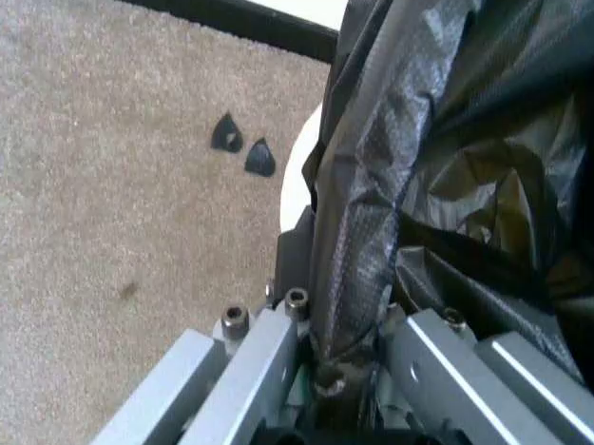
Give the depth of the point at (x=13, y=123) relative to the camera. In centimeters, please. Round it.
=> 36 centimeters.
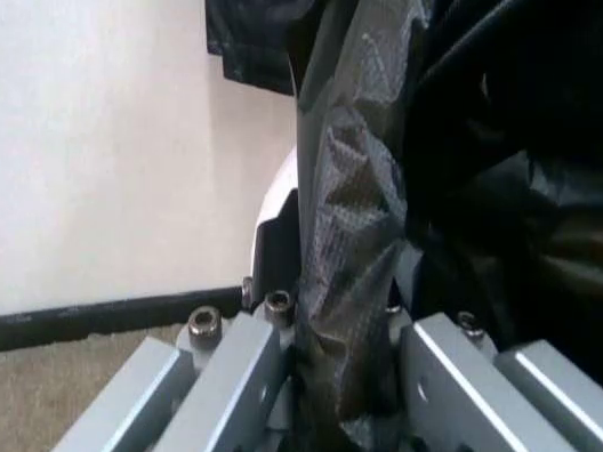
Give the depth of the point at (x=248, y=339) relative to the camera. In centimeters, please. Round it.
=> 8 centimeters.
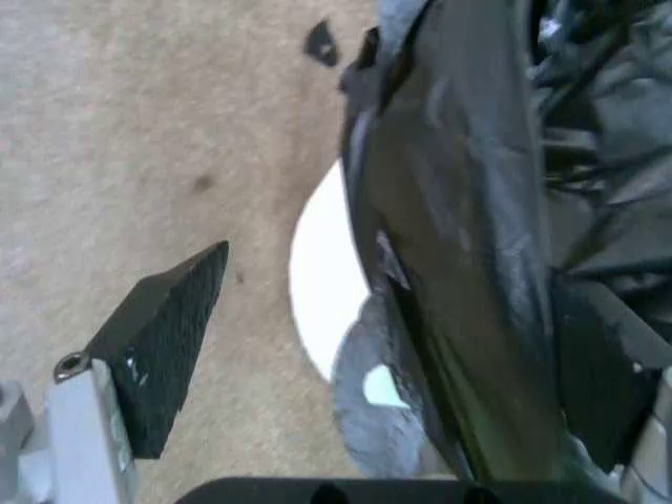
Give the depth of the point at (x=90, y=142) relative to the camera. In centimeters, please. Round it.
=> 31 centimeters.
